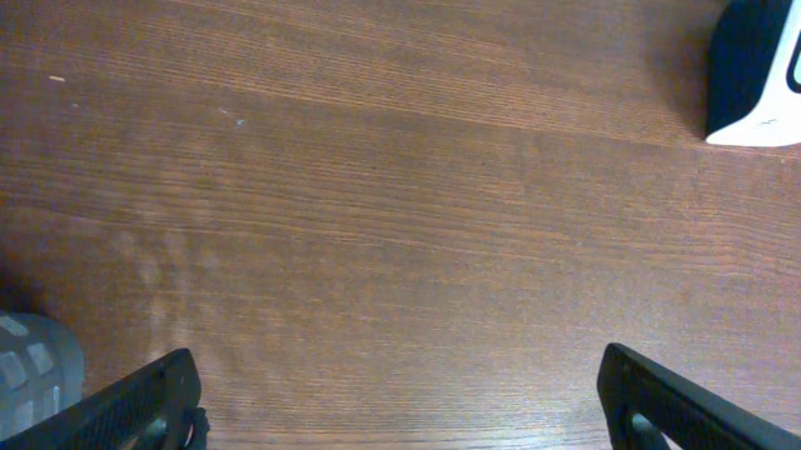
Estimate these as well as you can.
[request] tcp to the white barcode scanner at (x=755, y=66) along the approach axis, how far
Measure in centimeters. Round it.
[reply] 25 cm
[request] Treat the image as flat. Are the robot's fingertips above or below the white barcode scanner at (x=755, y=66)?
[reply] below
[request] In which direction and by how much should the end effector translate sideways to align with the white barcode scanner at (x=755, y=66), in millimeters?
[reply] 261 mm right
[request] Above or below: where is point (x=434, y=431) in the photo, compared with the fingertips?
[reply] below
